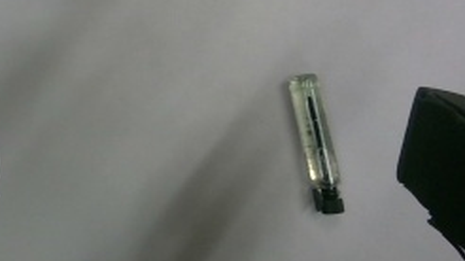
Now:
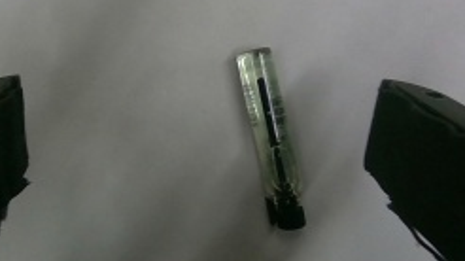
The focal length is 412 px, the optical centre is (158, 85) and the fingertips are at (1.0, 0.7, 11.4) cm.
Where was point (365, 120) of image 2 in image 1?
[402, 129]
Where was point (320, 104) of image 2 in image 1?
[360, 113]
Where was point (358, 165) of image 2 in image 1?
[391, 175]
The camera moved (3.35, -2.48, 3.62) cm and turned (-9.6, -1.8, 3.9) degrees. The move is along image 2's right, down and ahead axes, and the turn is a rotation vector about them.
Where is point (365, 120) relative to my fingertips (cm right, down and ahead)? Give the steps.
Same point in image 1: (402, 129)
Lens distortion: small
With the camera's turn undone = (402, 129) rotated by (9.6, 1.8, -3.9) degrees = (420, 43)
Disparity in y = 43 − 120 = -77 px
Pixels from centre = 43 − 85 = -42 px
Depth = (focal length × move down − pixels from centre × move ahead) / disparity = (412 × (-2.48) − (-42) × 3.62) / (-77) = (-1021.76 − (-152.04)) / (-77) = -869.72 / (-77) = 11.3 cm
Right of the camera = (x − centre x) × depth / focal length = (365 − 158) × 11.3 / 412 = 5.7 cm
Down from the camera = (y − centre y) × depth / focal length = (120 − 85) × 11.3 / 412 = 1.0 cm
Offset = (right, down, depth) − fingertips = (5.7, 1.0, 11.3) − (1.0, 0.7, 11.4) = (4.7, 0.3, -0.1) cm
Is that point where the fingertips would close? maybe
